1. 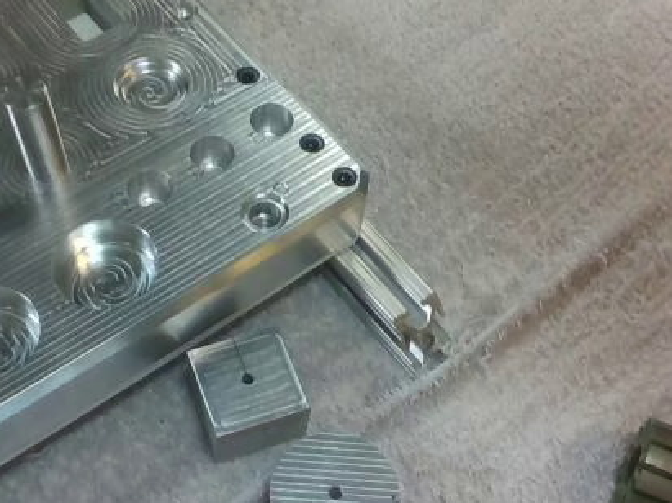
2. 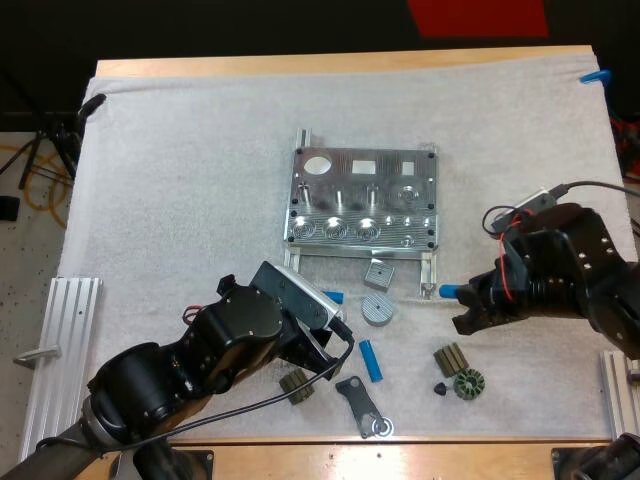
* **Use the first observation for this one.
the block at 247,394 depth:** 391 millimeters
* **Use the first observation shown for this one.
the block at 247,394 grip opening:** 42 millimeters
